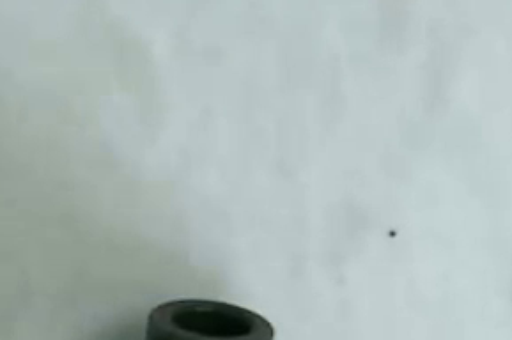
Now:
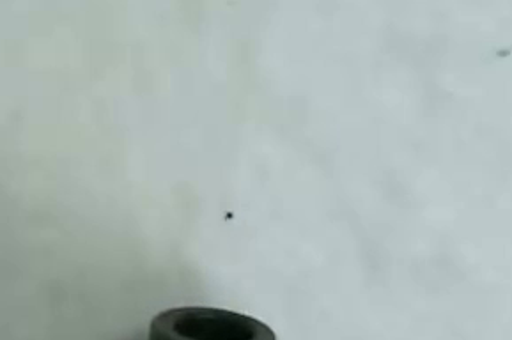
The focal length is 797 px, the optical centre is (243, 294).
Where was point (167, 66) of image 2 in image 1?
[363, 79]
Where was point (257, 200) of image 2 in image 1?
[430, 220]
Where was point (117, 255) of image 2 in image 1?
[286, 259]
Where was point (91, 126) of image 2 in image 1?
[280, 130]
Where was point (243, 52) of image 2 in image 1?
[440, 73]
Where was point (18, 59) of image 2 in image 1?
[221, 57]
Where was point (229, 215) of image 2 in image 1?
[399, 231]
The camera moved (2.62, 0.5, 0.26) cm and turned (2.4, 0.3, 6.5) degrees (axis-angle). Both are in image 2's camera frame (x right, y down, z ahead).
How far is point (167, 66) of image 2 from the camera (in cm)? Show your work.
Match in image 1: (363, 79)
Lens distortion: small
Without the rotation = (363, 79) rotated by (-2.4, -0.3, -6.5) degrees = (335, 103)
Disparity in x = 335 − 167 = 168 px
Pixels from centre = 335 − 243 = 92 px
Depth = (focal length × move right − pixels from centre × move ahead) / disparity = (797 × 2.62 − 92 × 0.26) / 168 = (2088.14 − 23.92) / 168 = 2064.22 / 168 = 12.3 cm
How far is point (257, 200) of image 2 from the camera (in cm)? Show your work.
Match in image 1: (430, 220)
Lens distortion: small
Without the rotation = (430, 220) rotated by (-2.4, -0.3, -6.5) degrees = (417, 233)
Disparity in x = 417 − 257 = 160 px
Pixels from centre = 417 − 243 = 174 px
Depth = (focal length × move right − pixels from centre × move ahead) / disparity = (797 × 2.62 − 174 × 0.26) / 160 = (2088.14 − 45.24) / 160 = 2042.9 / 160 = 12.8 cm
